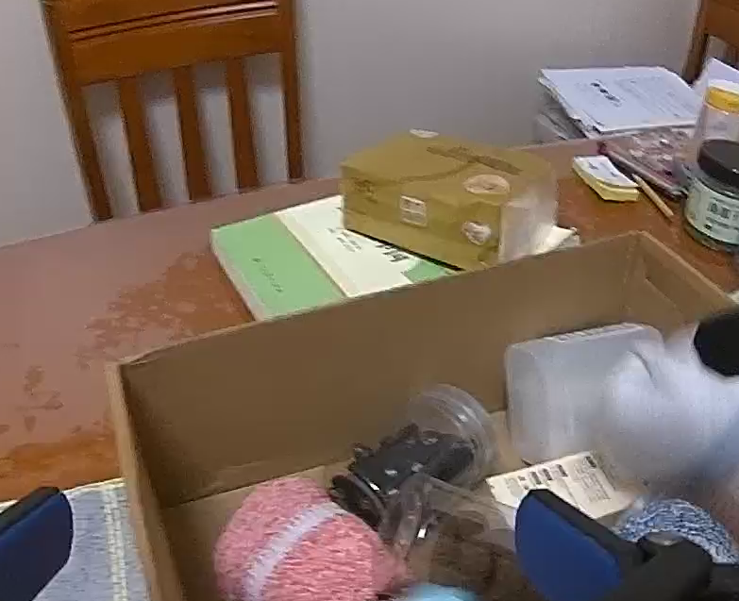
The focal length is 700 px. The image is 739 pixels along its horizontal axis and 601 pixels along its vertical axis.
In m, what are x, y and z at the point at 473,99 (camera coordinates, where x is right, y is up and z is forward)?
(0.179, 0.338, 1.143)

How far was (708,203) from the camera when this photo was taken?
1.620 feet

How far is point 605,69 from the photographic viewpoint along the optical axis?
1192 millimetres

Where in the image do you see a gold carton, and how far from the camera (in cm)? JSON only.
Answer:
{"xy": [445, 195], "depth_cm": 41.4}

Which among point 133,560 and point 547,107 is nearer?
point 133,560

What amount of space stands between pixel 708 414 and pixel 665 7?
1.191 m

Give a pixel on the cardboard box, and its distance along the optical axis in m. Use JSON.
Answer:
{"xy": [303, 356], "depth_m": 0.288}

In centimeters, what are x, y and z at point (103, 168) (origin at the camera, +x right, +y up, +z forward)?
(-38.3, 19.6, 95.6)

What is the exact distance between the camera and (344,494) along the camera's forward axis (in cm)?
29.5

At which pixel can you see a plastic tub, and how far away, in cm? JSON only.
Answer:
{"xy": [558, 389], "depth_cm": 32.0}

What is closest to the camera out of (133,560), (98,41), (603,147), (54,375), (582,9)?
(133,560)

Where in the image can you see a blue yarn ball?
[679, 523]

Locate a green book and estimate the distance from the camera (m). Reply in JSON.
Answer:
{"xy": [303, 261], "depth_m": 0.452}

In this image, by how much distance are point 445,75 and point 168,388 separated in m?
0.945

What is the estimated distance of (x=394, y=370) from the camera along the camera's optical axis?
0.314 metres

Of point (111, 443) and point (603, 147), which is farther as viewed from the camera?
point (603, 147)

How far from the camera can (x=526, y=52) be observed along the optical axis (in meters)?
1.126

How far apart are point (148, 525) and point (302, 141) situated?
36.63 inches

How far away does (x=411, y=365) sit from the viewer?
31.6cm

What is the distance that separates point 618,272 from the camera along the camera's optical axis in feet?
1.116

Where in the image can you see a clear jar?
[426,450]

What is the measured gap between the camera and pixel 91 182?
3.056 feet

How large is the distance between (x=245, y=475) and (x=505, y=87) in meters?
0.990
